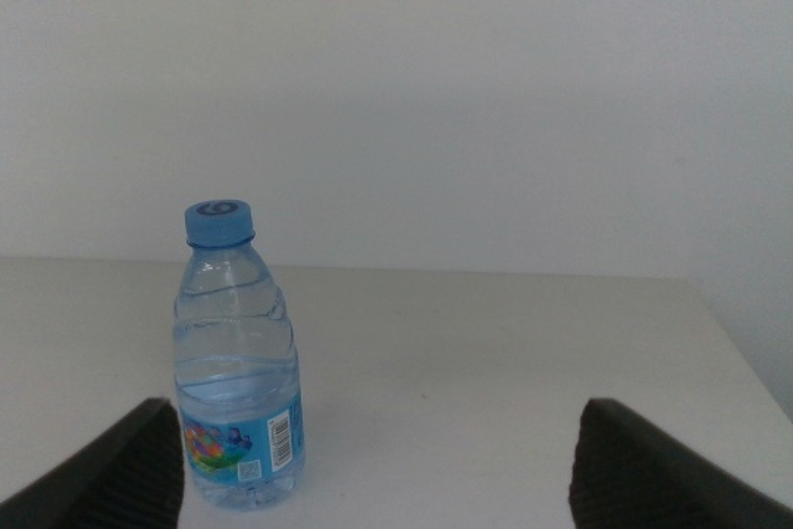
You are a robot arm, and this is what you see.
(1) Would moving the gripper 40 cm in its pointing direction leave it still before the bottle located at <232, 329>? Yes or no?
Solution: no
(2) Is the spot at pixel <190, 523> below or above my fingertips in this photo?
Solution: below
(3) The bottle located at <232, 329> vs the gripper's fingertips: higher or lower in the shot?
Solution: higher
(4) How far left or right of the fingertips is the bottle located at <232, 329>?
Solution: left 0.061 m
